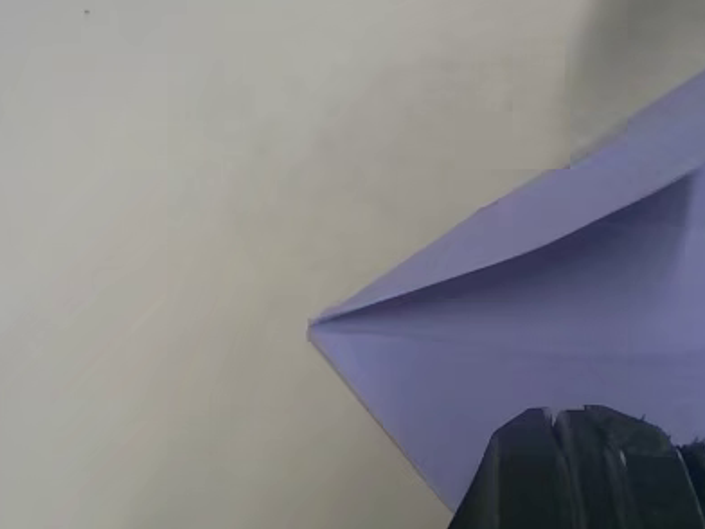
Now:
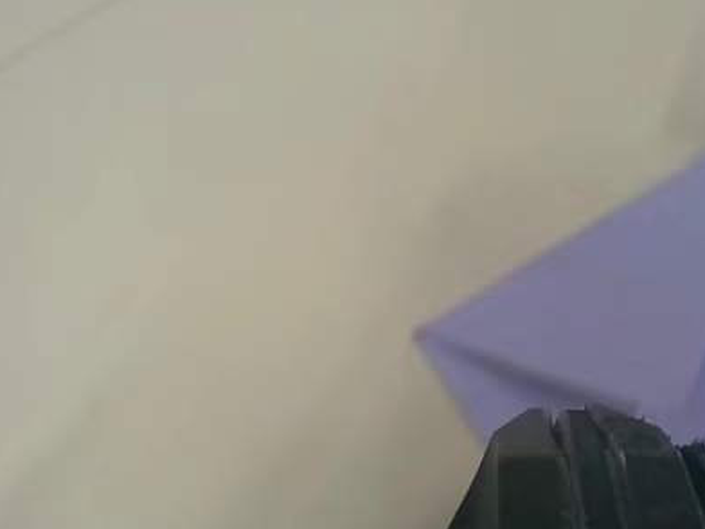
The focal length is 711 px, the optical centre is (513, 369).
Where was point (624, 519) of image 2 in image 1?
on the gripper
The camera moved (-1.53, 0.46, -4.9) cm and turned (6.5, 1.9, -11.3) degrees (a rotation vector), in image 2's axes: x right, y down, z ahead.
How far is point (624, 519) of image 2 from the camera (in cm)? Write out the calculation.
Match in image 1: it moves with the camera, so can't triangulate
Depth by eye ≈ 6.4 cm
